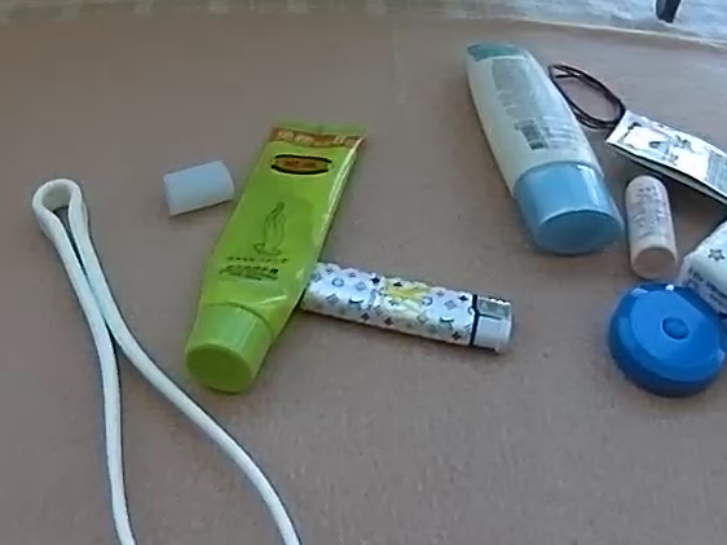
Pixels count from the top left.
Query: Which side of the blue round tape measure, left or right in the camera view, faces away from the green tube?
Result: right
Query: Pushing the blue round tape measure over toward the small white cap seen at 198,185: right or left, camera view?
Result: left
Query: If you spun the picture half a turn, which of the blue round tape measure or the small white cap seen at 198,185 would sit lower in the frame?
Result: the small white cap
